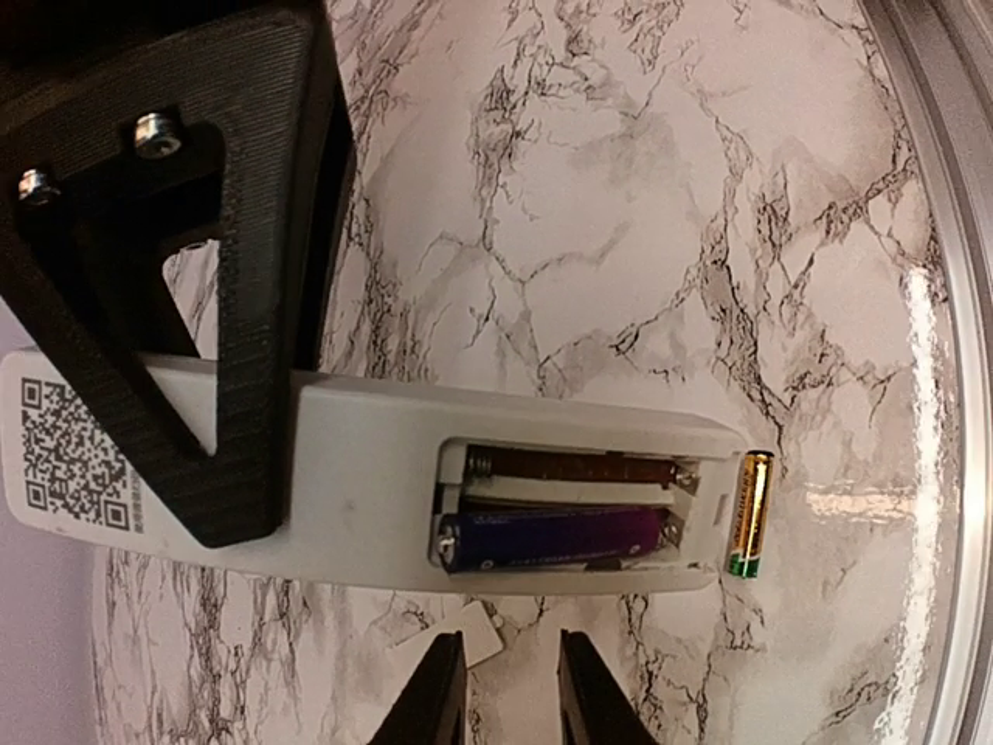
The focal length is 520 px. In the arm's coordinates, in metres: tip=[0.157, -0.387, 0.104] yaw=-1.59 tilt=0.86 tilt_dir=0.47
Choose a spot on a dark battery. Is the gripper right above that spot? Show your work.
Dark battery: pixel (481, 542)
Where the gripper would land: (643, 601)
Error right in the image ≈ 0.004 m
Error up in the image ≈ 0.023 m
Image right, in the arm's axes = (cos(yaw), sin(yaw)) = (cos(-1.59), sin(-1.59)) = (-0.019, -1.000)
Image up, in the arm's axes = (-sin(yaw), cos(yaw)) = (1.000, -0.019)
Move = error right × image right + error up × image up = 0.004 × (-0.019, -1.000) + 0.023 × (1.000, -0.019) = (0.023, -0.004) m
Target = tip + move = (0.157, -0.387) + (0.023, -0.004) = (0.180, -0.391) m
Distance to move = √(0.023² + (-0.004)²) = 0.023 m
Lined up (within 0.02 m)? 0.023 ≥ 0.02, so no
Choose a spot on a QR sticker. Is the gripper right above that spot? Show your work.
QR sticker: pixel (78, 474)
Where the gripper would land: (643, 601)
Error right in the image ≈ -0.052 m
Error up in the image ≈ 0.030 m
Image right, in the arm's axes = (cos(yaw), sin(yaw)) = (cos(-1.59), sin(-1.59)) = (-0.019, -1.000)
Image up, in the arm's axes = (-sin(yaw), cos(yaw)) = (1.000, -0.019)
Move = error right × image right + error up × image up = -0.052 × (-0.019, -1.000) + 0.030 × (1.000, -0.019) = (0.031, 0.051) m
Target = tip + move = (0.157, -0.387) + (0.031, 0.051) = (0.188, -0.336) m
Distance to move = √(0.031² + 0.051²) = 0.060 m
Lined up (within 0.02 m)? 0.060 ≥ 0.02, so no
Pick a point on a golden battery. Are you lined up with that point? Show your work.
Golden battery: pixel (756, 466)
Where the gripper would land: (643, 601)
Error right in the image ≈ 0.045 m
Error up in the image ≈ 0.044 m
Image right, in the arm's axes = (cos(yaw), sin(yaw)) = (cos(-1.59), sin(-1.59)) = (-0.019, -1.000)
Image up, in the arm's axes = (-sin(yaw), cos(yaw)) = (1.000, -0.019)
Move = error right × image right + error up × image up = 0.045 × (-0.019, -1.000) + 0.044 × (1.000, -0.019) = (0.043, -0.046) m
Target = tip + move = (0.157, -0.387) + (0.043, -0.046) = (0.200, -0.433) m
Distance to move = √(0.043² + (-0.046)²) = 0.063 m
Lined up (within 0.02 m)? 0.063 ≥ 0.02, so no
